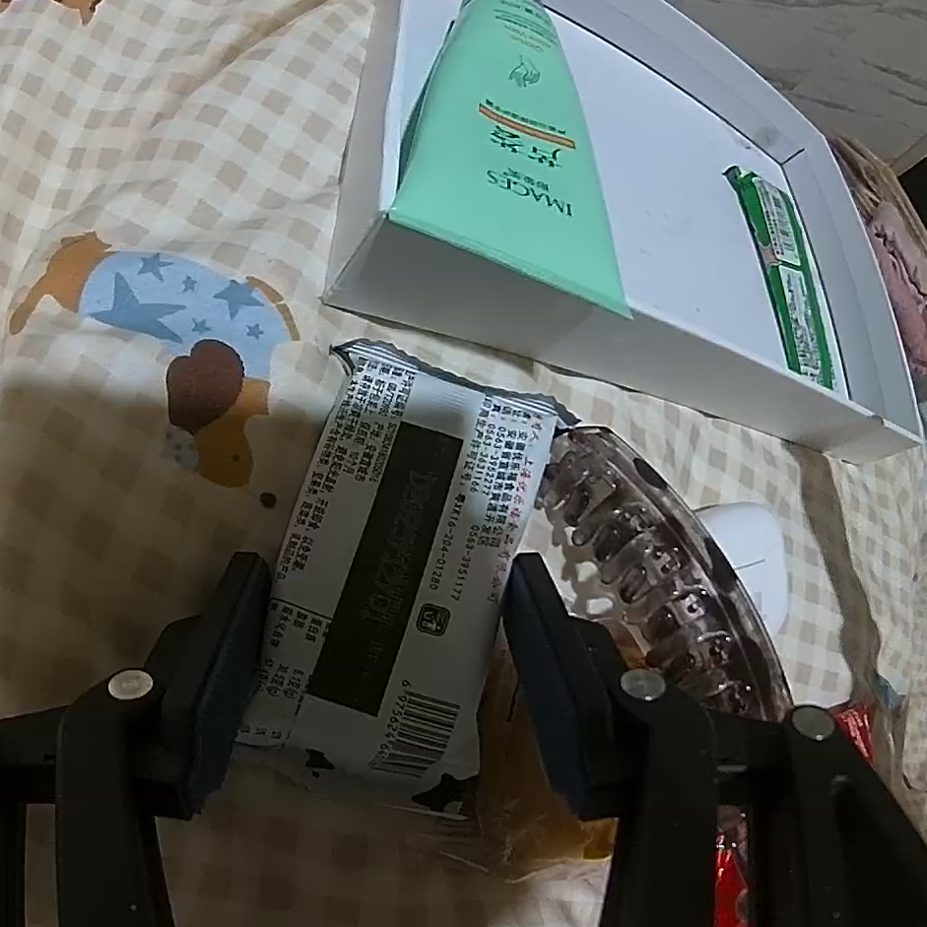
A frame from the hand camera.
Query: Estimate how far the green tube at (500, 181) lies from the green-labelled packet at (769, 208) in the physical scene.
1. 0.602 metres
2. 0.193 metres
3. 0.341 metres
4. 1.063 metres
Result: 2
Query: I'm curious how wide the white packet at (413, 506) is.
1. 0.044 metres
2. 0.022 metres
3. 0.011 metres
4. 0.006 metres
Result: 1
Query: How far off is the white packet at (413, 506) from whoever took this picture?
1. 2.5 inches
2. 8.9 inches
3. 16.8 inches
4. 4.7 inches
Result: 4
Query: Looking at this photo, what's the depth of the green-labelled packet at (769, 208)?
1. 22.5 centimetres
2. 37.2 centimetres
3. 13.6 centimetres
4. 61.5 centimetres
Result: 1
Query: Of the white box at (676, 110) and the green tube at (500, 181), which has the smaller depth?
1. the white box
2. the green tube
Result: 2
